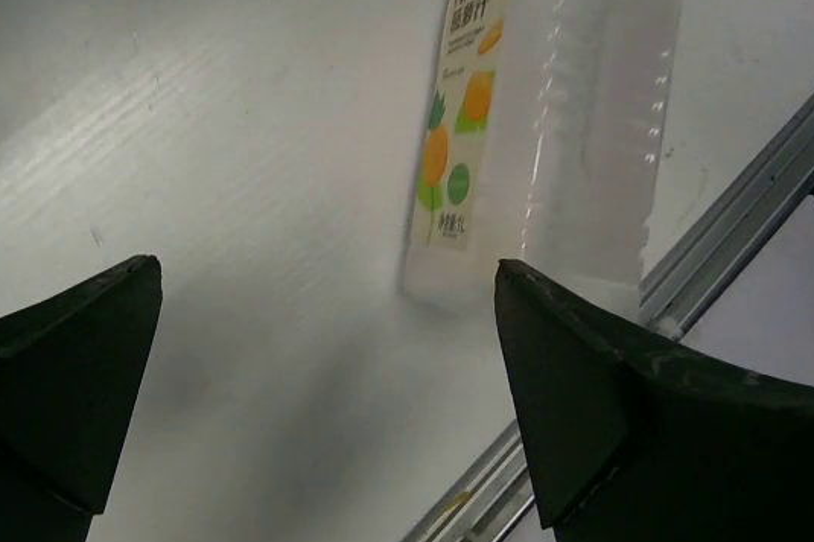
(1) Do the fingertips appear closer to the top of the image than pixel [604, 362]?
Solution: Yes
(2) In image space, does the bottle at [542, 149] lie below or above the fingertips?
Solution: Above
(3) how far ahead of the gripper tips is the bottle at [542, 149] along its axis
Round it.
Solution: Roughly 7cm
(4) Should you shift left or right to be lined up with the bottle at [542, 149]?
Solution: Right
